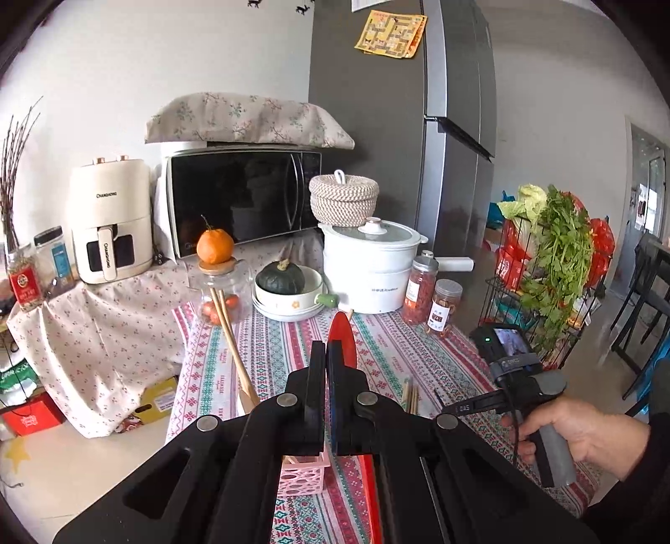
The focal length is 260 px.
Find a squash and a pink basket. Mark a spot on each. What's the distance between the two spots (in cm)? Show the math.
Squash: at (289, 289), depth ≈ 53.6 cm
Pink basket: at (302, 475), depth ≈ 20.0 cm
Difference across the image ≈ 18.4 cm
Depth difference = 53.6 - 20.0 = 33.6 cm
Total distance = √(difference across the image² + depth difference²) = √(18.4² + 33.6²) = 38.3 cm
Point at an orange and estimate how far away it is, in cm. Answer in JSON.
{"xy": [215, 247], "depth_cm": 48.7}
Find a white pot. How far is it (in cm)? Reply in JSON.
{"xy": [369, 268], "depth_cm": 53.5}
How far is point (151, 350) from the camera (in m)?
0.586
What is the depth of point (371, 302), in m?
0.575
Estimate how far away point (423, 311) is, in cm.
55.5
